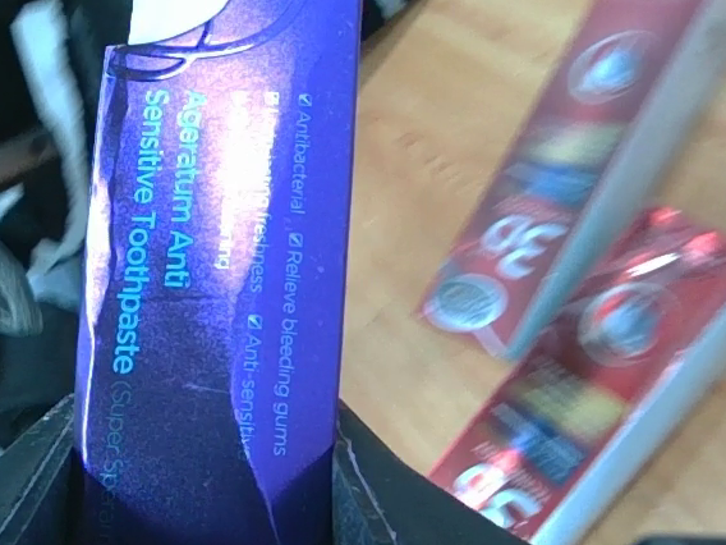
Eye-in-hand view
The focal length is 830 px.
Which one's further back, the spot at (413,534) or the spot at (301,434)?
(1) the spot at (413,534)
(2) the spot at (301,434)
2

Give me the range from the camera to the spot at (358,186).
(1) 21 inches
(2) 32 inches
1

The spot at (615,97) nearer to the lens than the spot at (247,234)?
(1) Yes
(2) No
2

